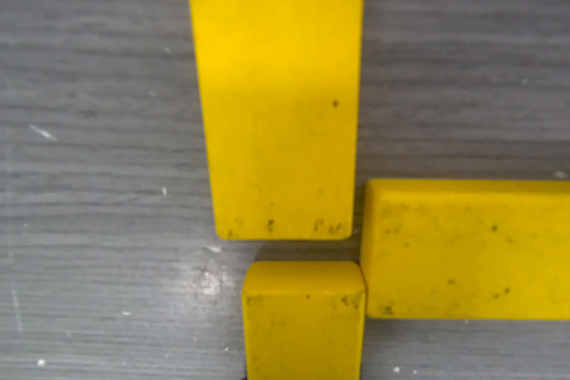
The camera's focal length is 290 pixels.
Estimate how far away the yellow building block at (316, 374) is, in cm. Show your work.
Actual size ≈ 2.9 cm
Opposite edges: (247, 374), (359, 374)
Size in the image = 359 - 247 = 112 px
Depth = focal length × actual size / size in the image = 290 × 2.9 / 112 = 7.5 cm
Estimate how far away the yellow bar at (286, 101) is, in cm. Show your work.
Actual size ≈ 3.1 cm
Opposite edges: (201, 101), (357, 101)
Size in the image = 357 - 201 = 156 px
Depth = focal length × actual size / size in the image = 290 × 3.1 / 156 = 5.8 cm
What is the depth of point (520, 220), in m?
0.065
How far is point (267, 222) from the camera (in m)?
0.066
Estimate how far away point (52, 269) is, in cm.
8.2
